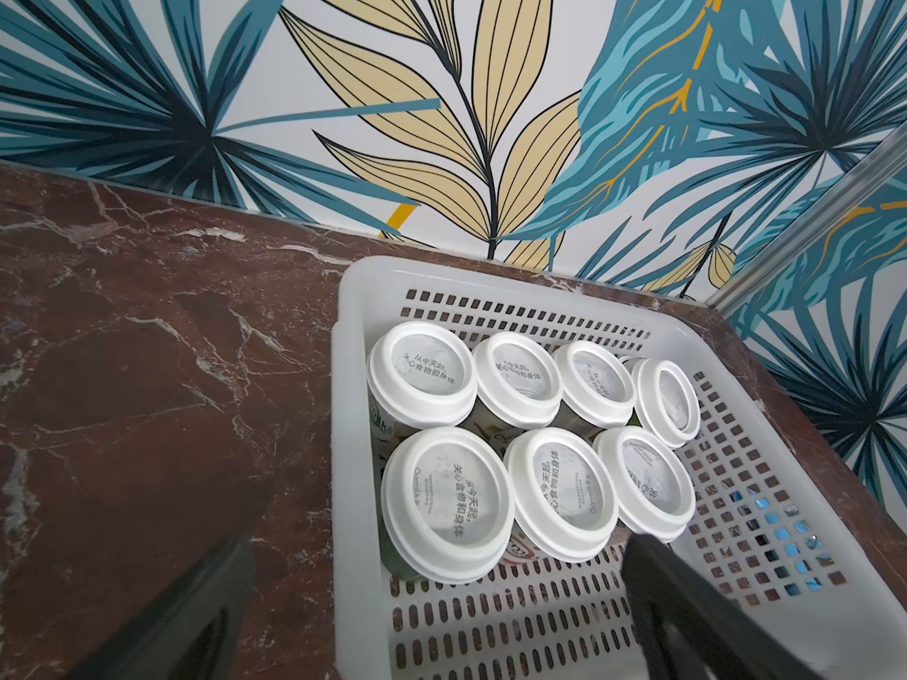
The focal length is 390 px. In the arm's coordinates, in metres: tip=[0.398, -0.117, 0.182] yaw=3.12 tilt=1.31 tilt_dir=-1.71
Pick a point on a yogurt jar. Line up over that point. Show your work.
Yogurt jar: pixel (446, 502)
Where the gripper would land: (363, 616)
Gap right in the picture ≈ 0.045 m
Gap up in the picture ≈ 0.056 m
Picture right, in the arm's axes = (cos(yaw), sin(yaw)) = (cos(3.12), sin(3.12)) = (-1.000, 0.022)
Picture up, in the arm's axes = (-sin(yaw), cos(yaw)) = (-0.022, -1.000)
Move = gap right × picture right + gap up × picture up = 0.045 × (-1.000, 0.022) + 0.056 × (-0.022, -1.000) = (-0.046, -0.055) m
New position = tip + move = (0.398, -0.117) + (-0.046, -0.055) = (0.352, -0.172) m
Length of the move = √((-0.046)² + (-0.055)²) = 0.072 m
Lined up before moving (within 0.02 m)? 0.072 ≥ 0.02, so no
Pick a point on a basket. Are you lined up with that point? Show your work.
Basket: pixel (539, 620)
Where the gripper would land: (363, 616)
Gap right in the picture ≈ 0.143 m
Gap up in the picture ≈ 0.030 m
Picture right, in the arm's axes = (cos(yaw), sin(yaw)) = (cos(3.12), sin(3.12)) = (-1.000, 0.022)
Picture up, in the arm's axes = (-sin(yaw), cos(yaw)) = (-0.022, -1.000)
Move = gap right × picture right + gap up × picture up = 0.143 × (-1.000, 0.022) + 0.030 × (-0.022, -1.000) = (-0.144, -0.027) m
New position = tip + move = (0.398, -0.117) + (-0.144, -0.027) = (0.254, -0.144) m
Length of the move = √((-0.144)² + (-0.027)²) = 0.147 m
Lined up (within 0.02 m)? 0.147 ≥ 0.02, so no
